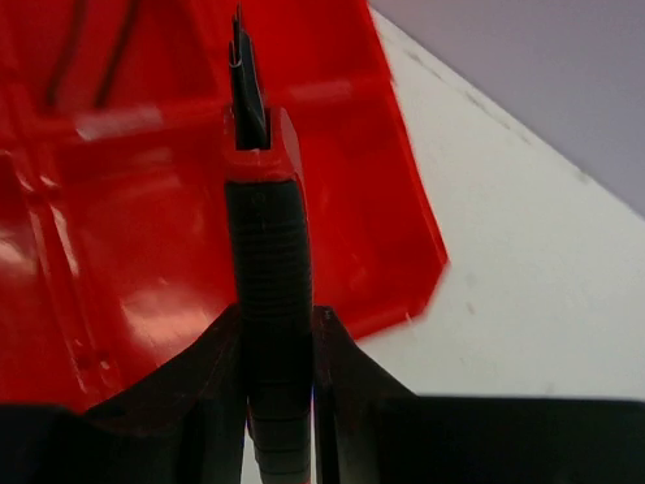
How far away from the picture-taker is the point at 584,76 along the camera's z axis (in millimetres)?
457

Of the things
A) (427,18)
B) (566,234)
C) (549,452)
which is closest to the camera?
(549,452)

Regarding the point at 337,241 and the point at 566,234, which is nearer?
the point at 337,241

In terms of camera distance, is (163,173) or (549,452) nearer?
(549,452)

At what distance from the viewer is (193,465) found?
7.6cm

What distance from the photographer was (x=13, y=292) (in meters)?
0.305

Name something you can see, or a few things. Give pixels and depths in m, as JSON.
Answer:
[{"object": "knife", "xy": [268, 267], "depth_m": 0.111}, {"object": "tray", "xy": [388, 189], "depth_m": 0.385}]

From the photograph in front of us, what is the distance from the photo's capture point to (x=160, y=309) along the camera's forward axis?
13.45 inches

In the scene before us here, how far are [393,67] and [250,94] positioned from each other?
0.401 meters

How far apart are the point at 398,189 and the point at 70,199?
0.226 metres

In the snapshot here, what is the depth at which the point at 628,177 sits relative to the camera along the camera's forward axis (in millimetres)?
548

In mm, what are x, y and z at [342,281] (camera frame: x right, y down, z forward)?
(16, 32, 404)

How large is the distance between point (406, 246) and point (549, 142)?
10.18 inches

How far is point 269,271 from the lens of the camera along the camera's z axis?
111 millimetres

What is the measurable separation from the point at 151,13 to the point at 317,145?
152 mm

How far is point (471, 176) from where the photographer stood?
49.1cm

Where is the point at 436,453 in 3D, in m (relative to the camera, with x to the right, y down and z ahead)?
(0.008, 0.015, 0.035)

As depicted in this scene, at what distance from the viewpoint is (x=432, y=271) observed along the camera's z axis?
0.369 meters
